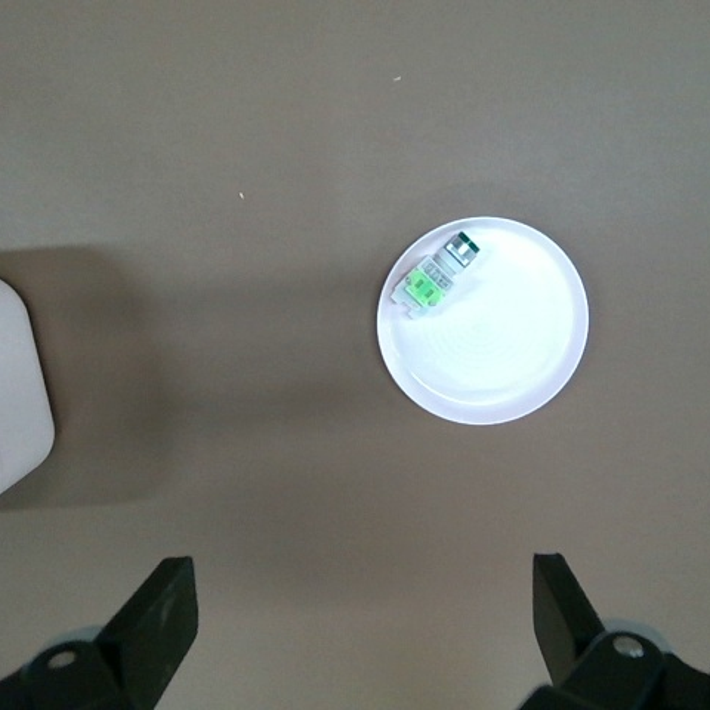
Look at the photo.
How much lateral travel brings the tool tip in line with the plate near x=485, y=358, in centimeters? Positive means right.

9

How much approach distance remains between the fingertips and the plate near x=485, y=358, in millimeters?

358

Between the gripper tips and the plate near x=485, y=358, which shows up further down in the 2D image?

the gripper tips

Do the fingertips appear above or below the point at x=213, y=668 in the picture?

above

